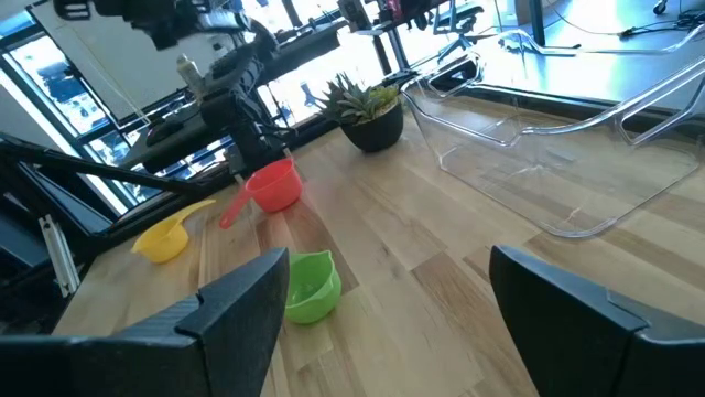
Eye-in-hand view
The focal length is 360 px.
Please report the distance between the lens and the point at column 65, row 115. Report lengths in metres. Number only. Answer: 2.675
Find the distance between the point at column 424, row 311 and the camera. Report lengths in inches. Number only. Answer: 11.3
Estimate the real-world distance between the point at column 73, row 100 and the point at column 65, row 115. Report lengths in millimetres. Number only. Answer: 124
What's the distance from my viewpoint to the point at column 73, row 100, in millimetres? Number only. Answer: 2667
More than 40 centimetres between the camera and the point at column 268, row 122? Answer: yes
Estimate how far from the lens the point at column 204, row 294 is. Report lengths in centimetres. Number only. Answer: 7.2
